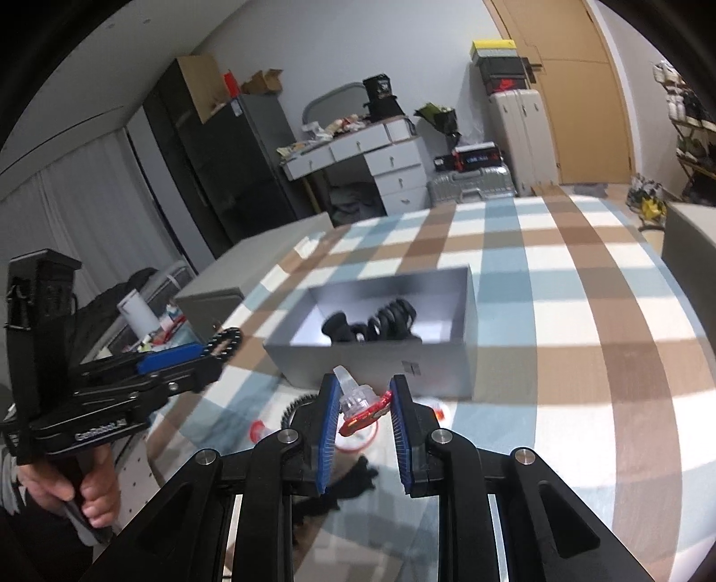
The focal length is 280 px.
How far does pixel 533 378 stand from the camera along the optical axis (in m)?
0.186

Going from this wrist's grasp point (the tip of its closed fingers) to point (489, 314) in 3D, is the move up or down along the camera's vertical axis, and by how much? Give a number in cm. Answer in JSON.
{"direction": "up", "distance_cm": 3.3}

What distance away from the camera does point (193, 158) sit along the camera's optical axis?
191.3cm

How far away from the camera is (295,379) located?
26.6 cm

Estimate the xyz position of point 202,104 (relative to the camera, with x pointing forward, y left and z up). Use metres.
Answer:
(1.570, 1.427, 1.803)

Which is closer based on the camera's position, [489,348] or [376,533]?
[376,533]

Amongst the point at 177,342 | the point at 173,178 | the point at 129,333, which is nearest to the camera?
the point at 177,342

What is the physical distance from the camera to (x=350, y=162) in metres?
1.985

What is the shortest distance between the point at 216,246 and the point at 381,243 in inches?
104.36

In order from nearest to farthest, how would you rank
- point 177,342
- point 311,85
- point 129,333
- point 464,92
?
point 177,342
point 129,333
point 464,92
point 311,85

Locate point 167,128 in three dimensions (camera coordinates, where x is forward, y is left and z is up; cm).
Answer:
(174.2, 196.5, 180.7)

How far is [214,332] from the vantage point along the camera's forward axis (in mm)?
685

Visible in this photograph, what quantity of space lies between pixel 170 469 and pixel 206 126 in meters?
2.449

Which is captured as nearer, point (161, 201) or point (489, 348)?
point (489, 348)

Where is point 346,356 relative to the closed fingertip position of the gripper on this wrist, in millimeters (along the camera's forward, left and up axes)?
(81, 16, 2)

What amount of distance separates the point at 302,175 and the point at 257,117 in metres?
0.647

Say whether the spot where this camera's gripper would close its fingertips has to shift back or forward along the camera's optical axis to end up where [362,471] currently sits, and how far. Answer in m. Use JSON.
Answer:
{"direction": "forward", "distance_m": 0.042}

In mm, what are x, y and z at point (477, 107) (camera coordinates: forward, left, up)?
(1451, -797, 1448)

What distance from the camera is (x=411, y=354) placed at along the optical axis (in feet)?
0.609

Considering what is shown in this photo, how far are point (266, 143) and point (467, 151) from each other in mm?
1437

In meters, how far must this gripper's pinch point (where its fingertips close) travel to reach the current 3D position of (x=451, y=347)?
0.069

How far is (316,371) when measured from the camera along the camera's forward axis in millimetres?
241

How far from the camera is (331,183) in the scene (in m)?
2.172

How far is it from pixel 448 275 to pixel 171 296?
1.748 metres

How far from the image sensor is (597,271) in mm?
239

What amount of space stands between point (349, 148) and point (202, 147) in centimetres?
141.4

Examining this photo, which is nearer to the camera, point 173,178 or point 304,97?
point 304,97
